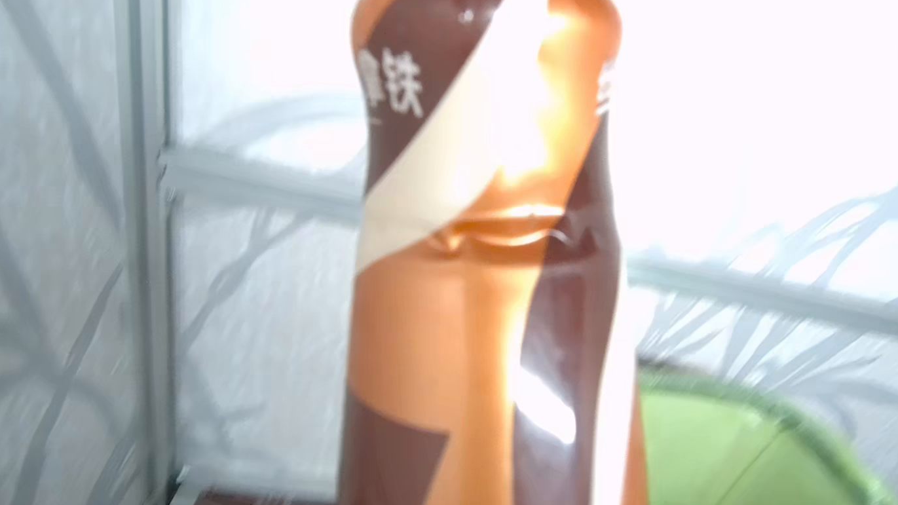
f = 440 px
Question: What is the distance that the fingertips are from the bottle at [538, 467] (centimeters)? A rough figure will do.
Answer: Close to 4 cm.

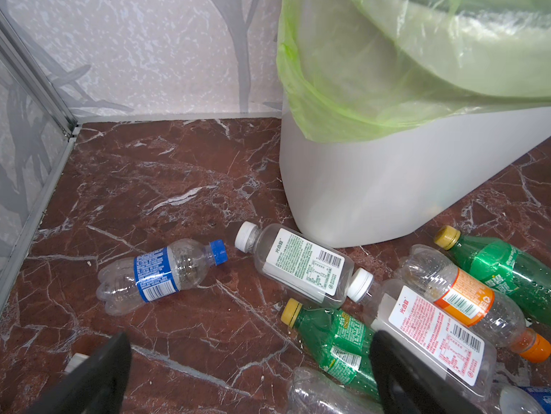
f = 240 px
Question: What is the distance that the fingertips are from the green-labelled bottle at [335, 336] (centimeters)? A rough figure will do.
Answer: Close to 23 cm.

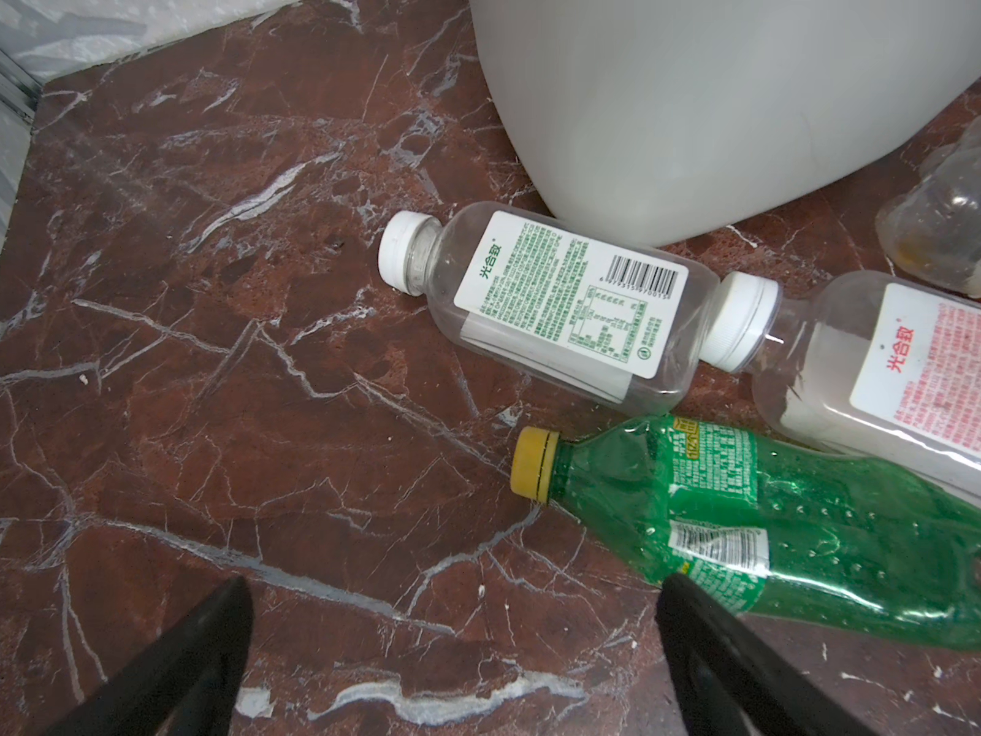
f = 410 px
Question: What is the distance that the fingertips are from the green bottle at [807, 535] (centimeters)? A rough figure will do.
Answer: Close to 13 cm.

